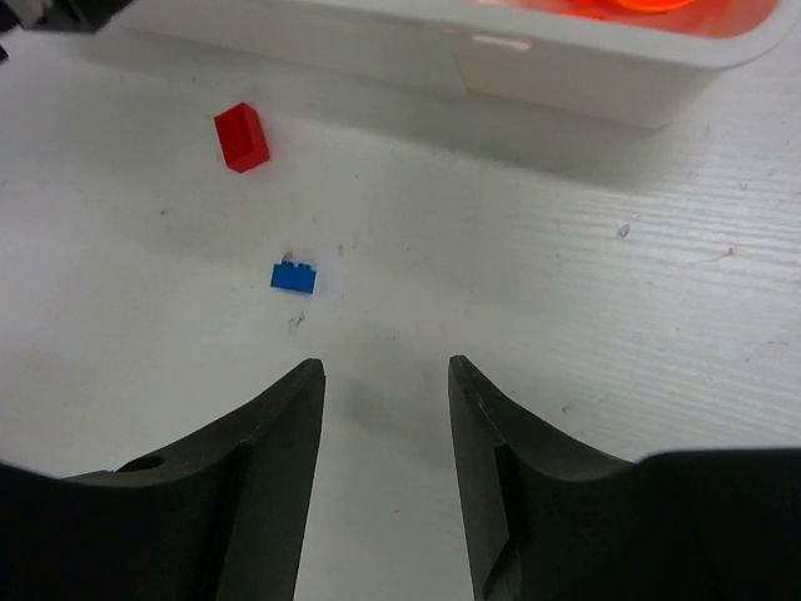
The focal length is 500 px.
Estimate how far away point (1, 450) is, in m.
0.255
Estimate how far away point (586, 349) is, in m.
0.169
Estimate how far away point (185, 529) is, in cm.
5.8
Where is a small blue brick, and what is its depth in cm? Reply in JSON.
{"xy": [292, 277], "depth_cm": 20.0}
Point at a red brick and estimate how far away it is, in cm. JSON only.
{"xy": [240, 137], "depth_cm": 20.4}
